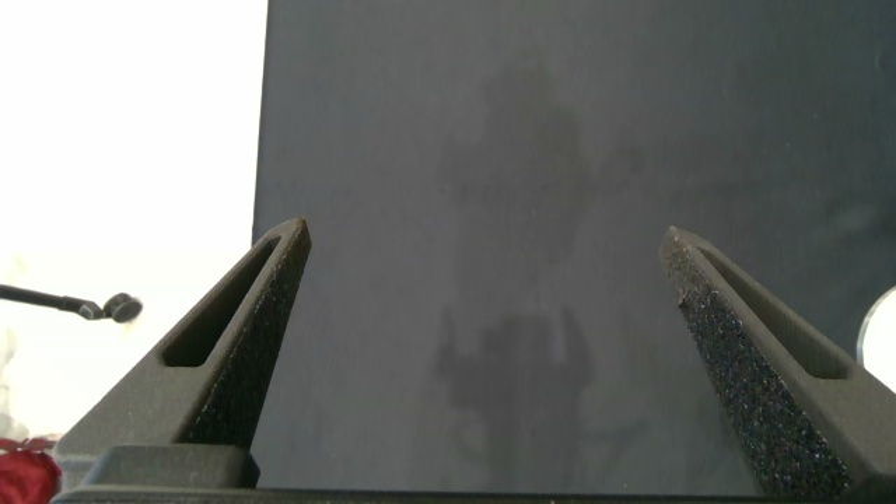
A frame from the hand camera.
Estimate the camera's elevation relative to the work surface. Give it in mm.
420 millimetres
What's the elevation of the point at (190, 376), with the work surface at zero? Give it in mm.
353 millimetres
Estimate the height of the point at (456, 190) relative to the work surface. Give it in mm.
0 millimetres
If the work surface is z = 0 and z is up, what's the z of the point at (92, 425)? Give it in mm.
362 millimetres
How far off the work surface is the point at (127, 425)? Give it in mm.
361 millimetres
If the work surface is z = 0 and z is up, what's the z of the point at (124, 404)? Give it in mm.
359 millimetres
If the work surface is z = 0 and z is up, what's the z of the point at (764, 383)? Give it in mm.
327 millimetres
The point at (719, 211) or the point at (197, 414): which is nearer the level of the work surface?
The point at (719, 211)
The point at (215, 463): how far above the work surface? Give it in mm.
364 millimetres
